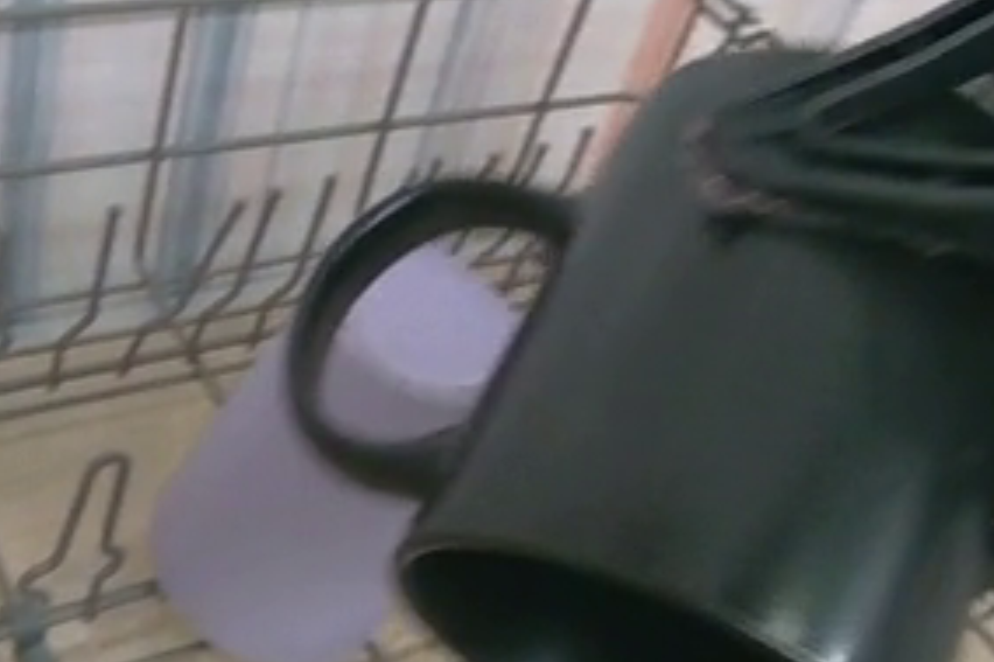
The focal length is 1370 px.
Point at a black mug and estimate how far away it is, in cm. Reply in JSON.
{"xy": [712, 509], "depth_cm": 18.0}
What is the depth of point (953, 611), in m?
0.192
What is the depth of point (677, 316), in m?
0.193
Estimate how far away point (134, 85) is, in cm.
56.6
